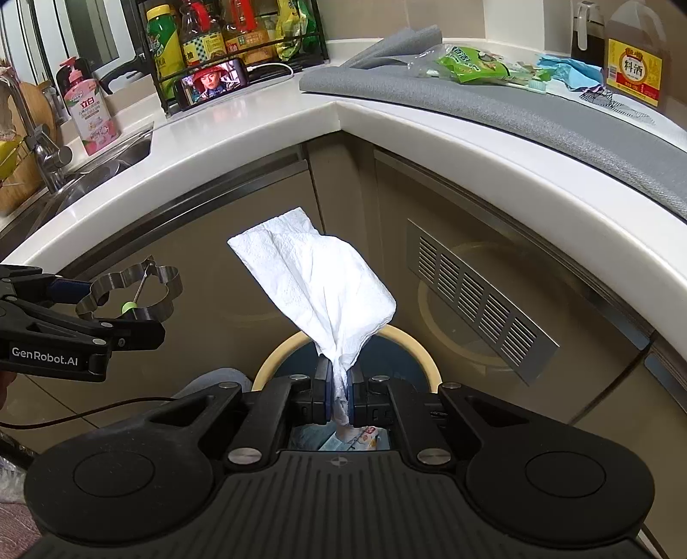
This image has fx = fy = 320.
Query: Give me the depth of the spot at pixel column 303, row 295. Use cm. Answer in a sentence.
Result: In camera coordinates, the spot at pixel column 303, row 295 has a depth of 14.7 centimeters.
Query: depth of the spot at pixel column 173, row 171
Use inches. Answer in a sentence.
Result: The range from the camera to the spot at pixel column 173, row 171 is 11.7 inches.
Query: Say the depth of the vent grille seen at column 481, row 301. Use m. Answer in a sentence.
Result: Relative to the camera, the vent grille seen at column 481, row 301 sits at a depth of 0.315 meters.
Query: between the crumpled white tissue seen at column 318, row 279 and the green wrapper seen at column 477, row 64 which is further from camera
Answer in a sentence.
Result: Of the pair the crumpled white tissue seen at column 318, row 279 and the green wrapper seen at column 477, row 64, the one farther out is the green wrapper.
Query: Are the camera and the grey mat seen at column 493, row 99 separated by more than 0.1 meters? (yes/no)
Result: Yes
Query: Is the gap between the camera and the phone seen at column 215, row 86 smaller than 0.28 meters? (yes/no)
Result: No
